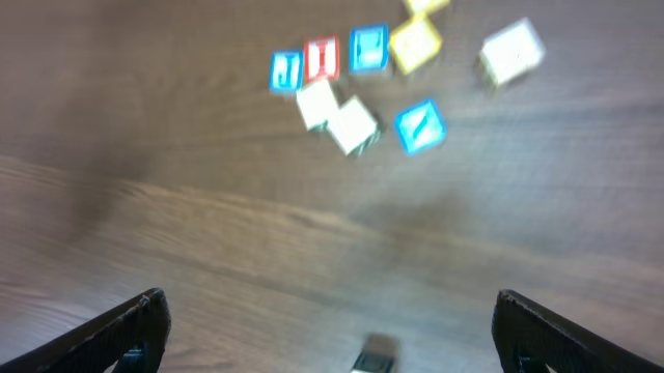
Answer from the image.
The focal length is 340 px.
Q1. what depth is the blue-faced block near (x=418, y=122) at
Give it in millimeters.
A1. 244

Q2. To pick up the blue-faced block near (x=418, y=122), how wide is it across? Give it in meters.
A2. 0.032

